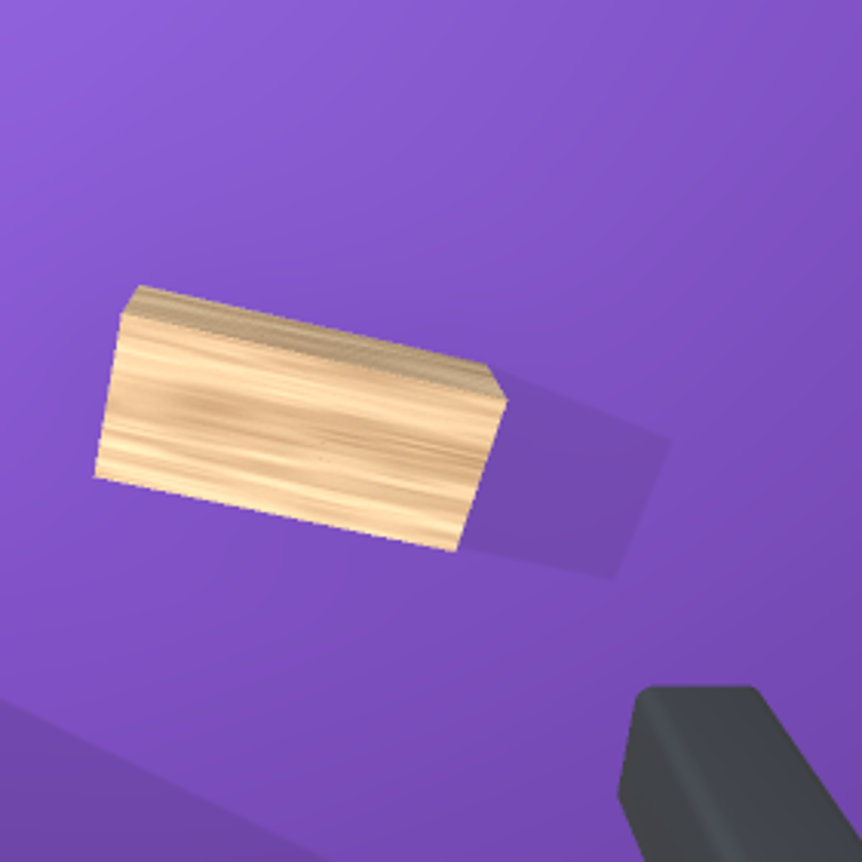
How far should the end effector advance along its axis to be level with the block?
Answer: around 10.8 centimeters
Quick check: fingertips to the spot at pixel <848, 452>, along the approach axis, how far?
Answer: around 13.1 centimeters
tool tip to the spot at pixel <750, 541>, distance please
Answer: around 18.3 centimeters
